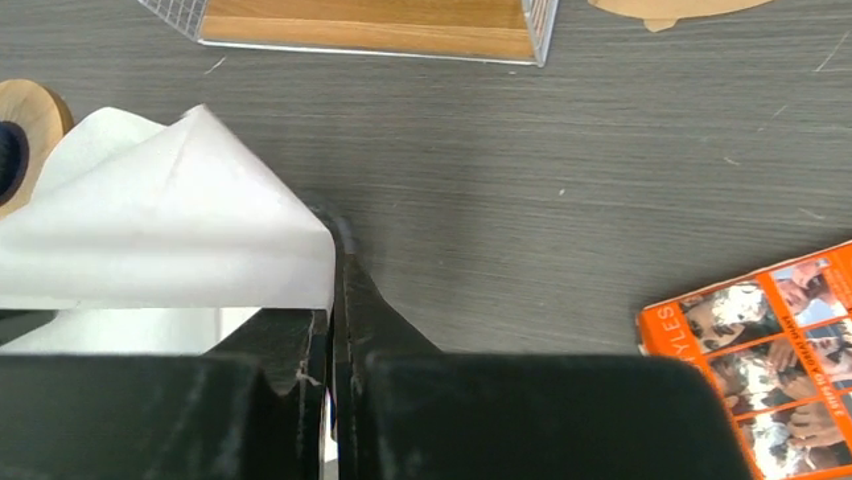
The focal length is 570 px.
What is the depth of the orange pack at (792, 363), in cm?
26.8
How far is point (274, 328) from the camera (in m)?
0.091
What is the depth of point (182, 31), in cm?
49.3
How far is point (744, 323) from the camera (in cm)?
29.8
